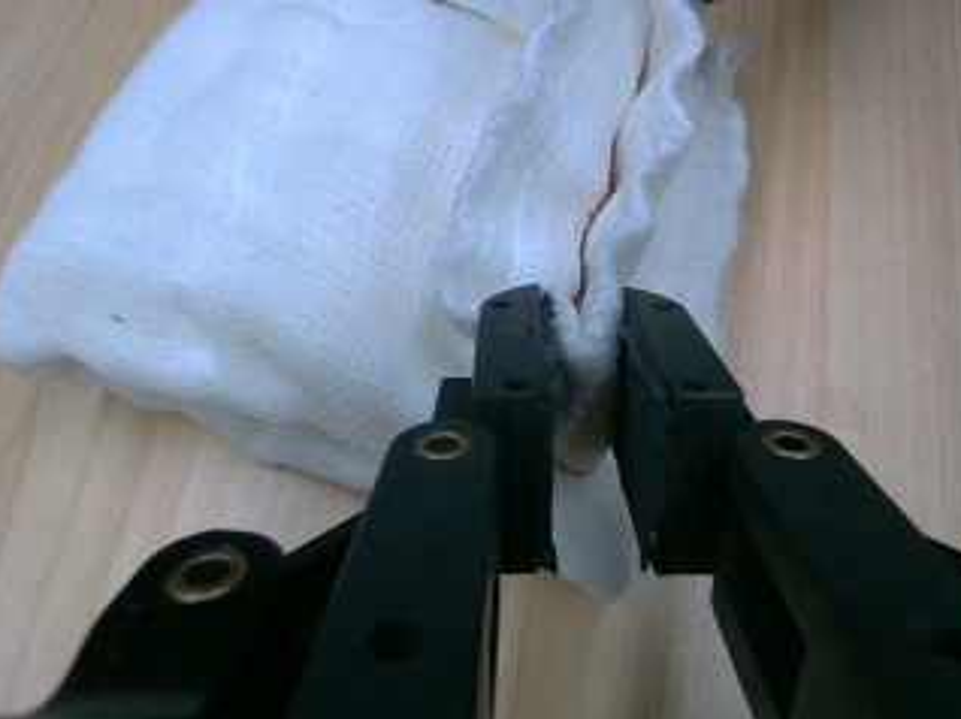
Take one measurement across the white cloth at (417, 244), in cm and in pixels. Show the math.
Real size: about 13.8 cm
Edges: (19, 244), (732, 244)
Apparent size = 732 - 19 = 713 px
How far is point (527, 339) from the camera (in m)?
0.087
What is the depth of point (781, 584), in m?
0.061
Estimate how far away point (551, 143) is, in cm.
11.1
